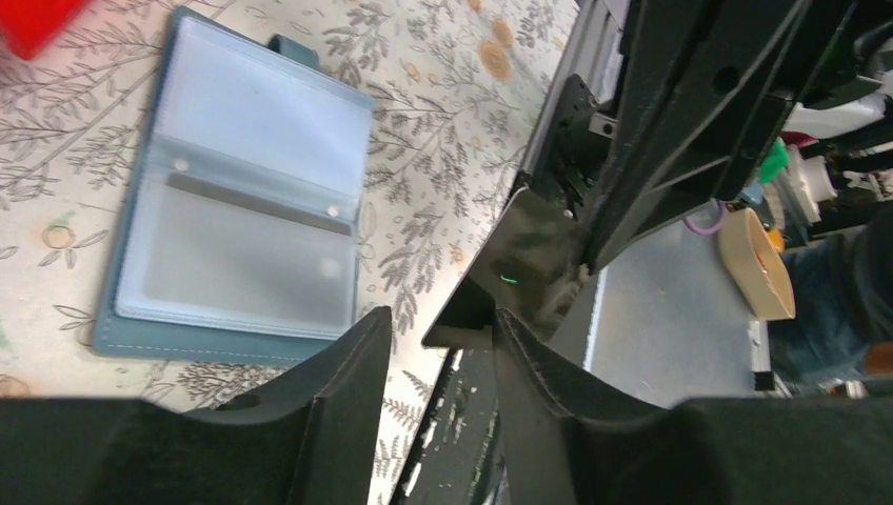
Where does the blue folding card holder at (231,289) sit, left or right, with respect to the gripper?
=> Pretty sure it's left.
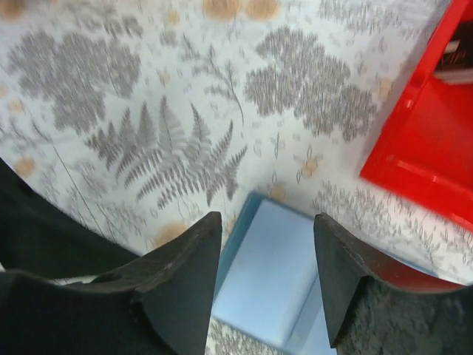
Where does the floral-printed table covering at (158,106) sit, left or right, with respect to the gripper?
=> Pretty sure it's left.
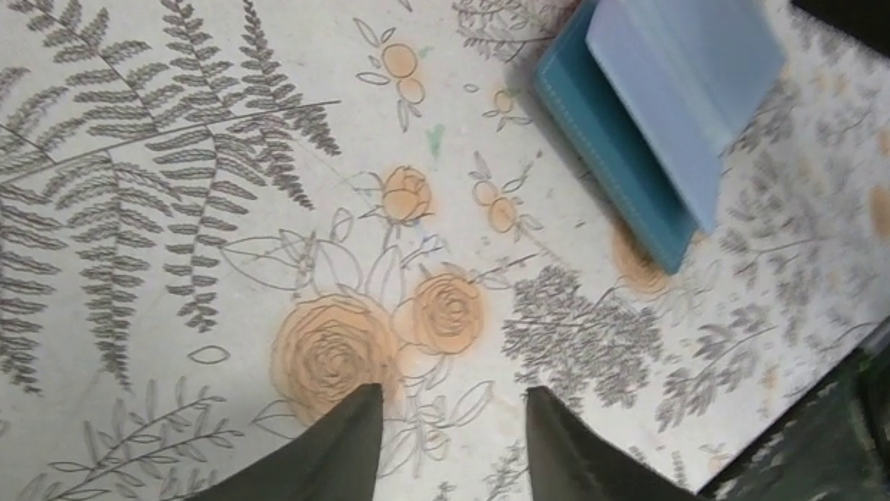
Where does the floral-printed table covering at (225,196) sit, left or right, with respect to the gripper?
=> Pretty sure it's left.
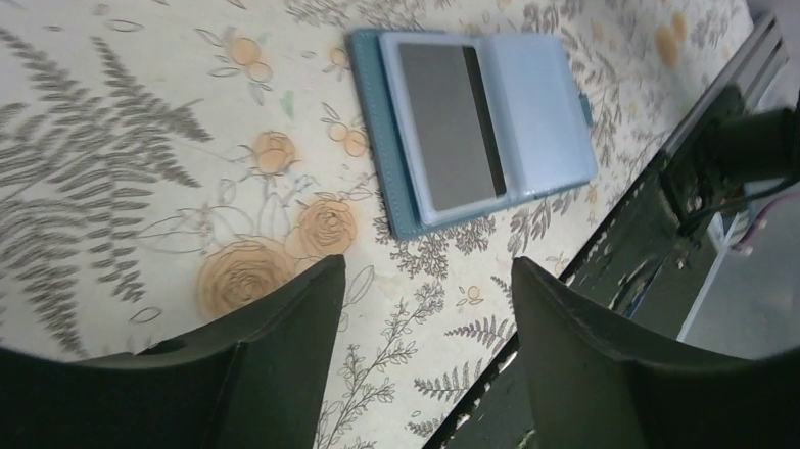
Where does the card holder at (536,104) sit, left or right, with respect to the gripper?
=> Pretty sure it's right.
